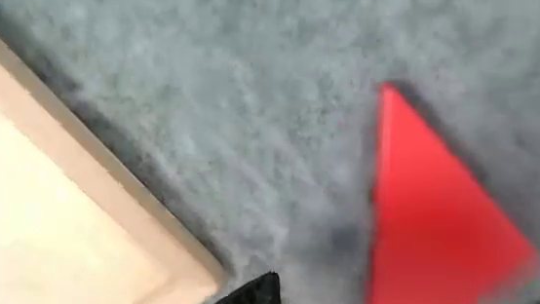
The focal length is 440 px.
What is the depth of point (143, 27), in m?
0.112
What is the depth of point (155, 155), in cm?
12.5
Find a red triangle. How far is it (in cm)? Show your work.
Location: (434, 227)
Opposite edges: (373, 233), (529, 243)
Apparent size = sqrt((529 - 373)^2 + (243 - 233)^2) = 156 px
True size: about 4.5 cm
Distance = focal length * true size / apparent size = 440 * 4.5 / 156 = 12.7 cm
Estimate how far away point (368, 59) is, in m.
0.116
